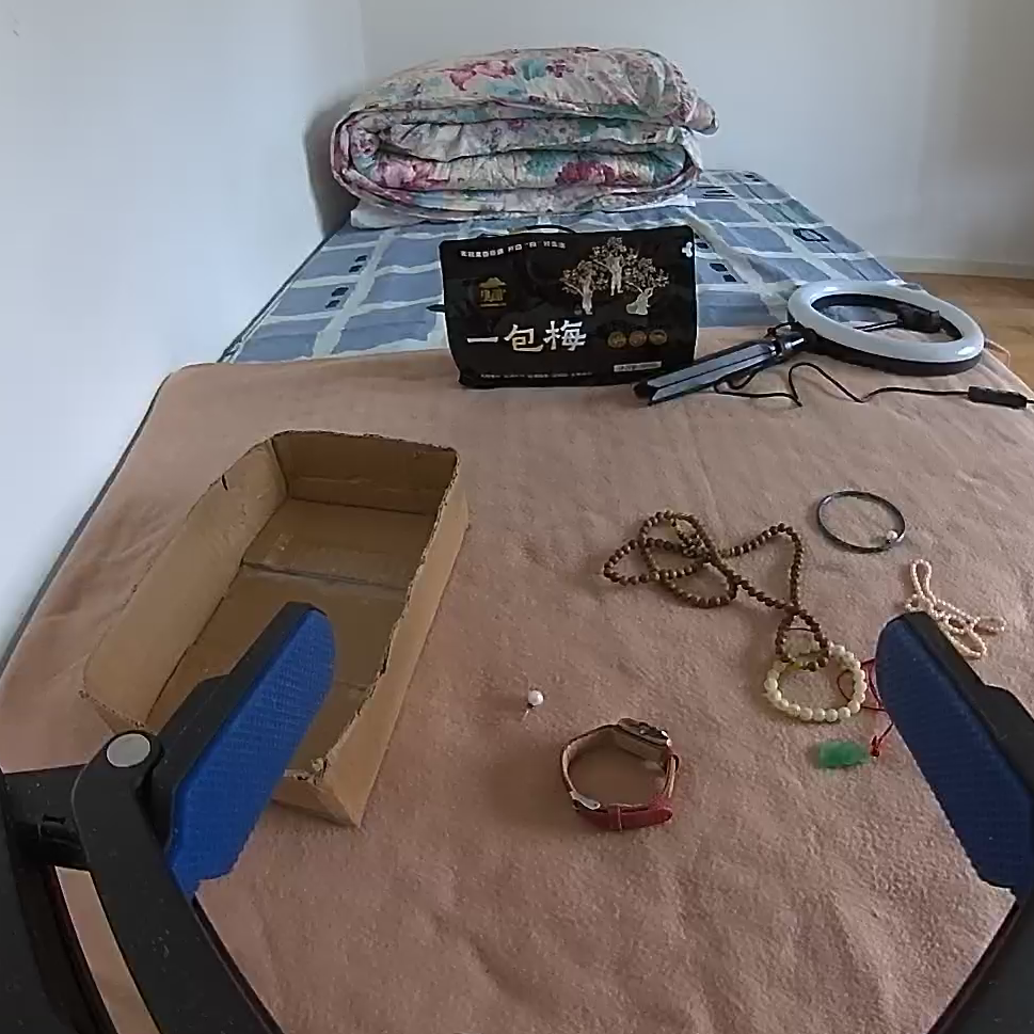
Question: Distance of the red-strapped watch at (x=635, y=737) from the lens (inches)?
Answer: 12.2 inches

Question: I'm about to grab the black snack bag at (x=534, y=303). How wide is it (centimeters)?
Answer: 14.6 centimeters

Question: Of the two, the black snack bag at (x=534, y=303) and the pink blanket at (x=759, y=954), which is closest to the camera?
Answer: The pink blanket

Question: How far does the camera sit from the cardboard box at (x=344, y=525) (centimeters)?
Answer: 46.0 centimeters

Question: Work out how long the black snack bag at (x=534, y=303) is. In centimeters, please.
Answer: 23.4 centimeters

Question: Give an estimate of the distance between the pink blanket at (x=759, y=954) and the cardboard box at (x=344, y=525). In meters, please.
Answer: 0.391 meters

